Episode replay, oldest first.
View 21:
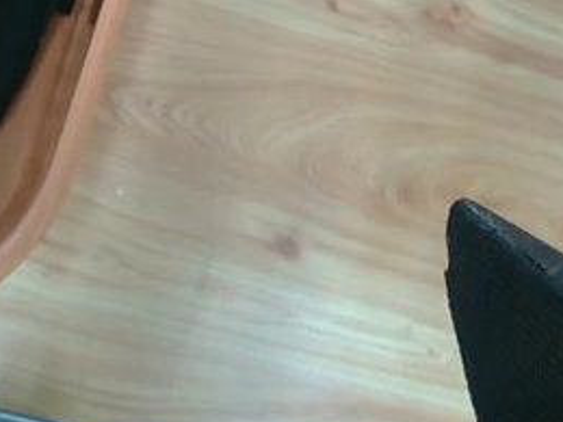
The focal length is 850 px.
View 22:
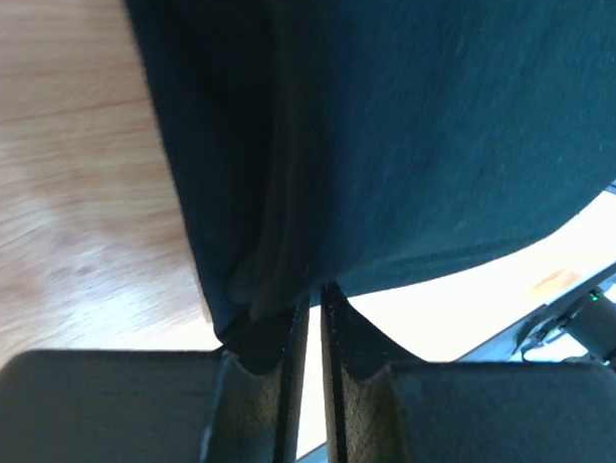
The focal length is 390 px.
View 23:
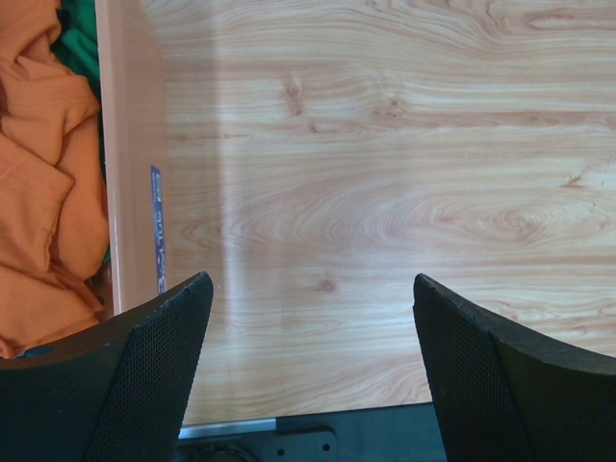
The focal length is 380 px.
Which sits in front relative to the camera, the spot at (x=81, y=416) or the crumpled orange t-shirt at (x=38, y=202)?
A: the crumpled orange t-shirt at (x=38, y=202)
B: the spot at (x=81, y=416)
B
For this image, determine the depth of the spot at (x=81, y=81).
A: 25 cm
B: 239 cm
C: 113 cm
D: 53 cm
A
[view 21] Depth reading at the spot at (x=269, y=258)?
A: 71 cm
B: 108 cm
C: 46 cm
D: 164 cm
C
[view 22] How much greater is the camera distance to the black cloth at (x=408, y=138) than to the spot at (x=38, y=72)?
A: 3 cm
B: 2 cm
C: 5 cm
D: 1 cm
C
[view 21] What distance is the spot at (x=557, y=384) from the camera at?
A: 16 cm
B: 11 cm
B
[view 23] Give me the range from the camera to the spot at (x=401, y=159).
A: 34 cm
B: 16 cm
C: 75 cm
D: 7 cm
A
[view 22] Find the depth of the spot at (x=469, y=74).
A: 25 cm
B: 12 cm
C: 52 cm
B
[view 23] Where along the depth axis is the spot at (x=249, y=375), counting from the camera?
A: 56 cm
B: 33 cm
B
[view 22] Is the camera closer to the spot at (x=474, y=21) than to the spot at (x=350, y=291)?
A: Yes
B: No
A
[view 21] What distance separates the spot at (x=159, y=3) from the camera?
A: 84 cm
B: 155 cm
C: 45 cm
C
